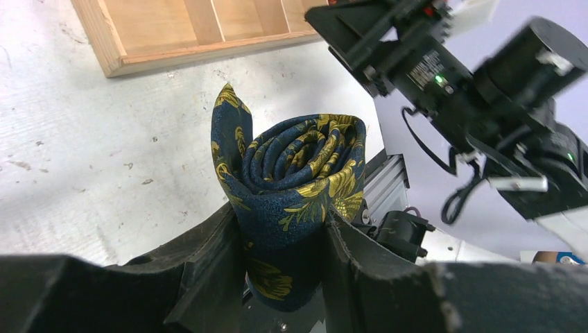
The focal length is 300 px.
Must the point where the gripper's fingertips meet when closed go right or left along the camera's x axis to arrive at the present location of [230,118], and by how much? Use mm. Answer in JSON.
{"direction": "left", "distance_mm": 21}

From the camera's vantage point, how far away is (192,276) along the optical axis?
0.066 m

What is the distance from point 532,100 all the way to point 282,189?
0.236m

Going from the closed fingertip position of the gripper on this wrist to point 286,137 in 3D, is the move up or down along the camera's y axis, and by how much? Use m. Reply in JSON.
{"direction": "up", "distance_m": 0.032}

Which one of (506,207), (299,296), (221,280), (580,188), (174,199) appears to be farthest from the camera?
(506,207)

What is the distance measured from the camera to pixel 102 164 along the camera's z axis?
27.6cm

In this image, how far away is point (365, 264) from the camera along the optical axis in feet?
0.232

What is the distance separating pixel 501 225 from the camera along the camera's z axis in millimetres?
677

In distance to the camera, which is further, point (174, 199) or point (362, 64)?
point (174, 199)

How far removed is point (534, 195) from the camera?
263 millimetres

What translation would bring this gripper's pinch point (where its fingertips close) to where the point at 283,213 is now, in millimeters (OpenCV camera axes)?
(2, -3, -50)

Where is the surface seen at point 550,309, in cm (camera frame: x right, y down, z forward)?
(2.6, 1.4, 3.0)

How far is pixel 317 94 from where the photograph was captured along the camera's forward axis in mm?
513

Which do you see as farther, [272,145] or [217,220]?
[272,145]

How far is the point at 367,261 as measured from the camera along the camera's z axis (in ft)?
0.241

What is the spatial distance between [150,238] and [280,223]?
255 mm

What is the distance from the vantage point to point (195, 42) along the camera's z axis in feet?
1.133

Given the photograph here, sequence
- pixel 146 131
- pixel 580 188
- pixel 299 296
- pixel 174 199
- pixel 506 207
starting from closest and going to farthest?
pixel 299 296 → pixel 580 188 → pixel 146 131 → pixel 174 199 → pixel 506 207

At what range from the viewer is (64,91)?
0.257 m

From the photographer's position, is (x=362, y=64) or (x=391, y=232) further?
(x=391, y=232)

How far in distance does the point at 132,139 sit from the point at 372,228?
379mm

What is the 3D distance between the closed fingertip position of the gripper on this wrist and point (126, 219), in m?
0.213

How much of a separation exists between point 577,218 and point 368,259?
0.983ft

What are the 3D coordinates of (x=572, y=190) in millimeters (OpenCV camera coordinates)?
(235, 17, 248)

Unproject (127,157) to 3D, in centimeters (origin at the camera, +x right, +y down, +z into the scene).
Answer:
(-16.2, -1.2, 29.3)

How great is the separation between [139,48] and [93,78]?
0.179 ft

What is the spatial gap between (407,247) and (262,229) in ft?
1.223
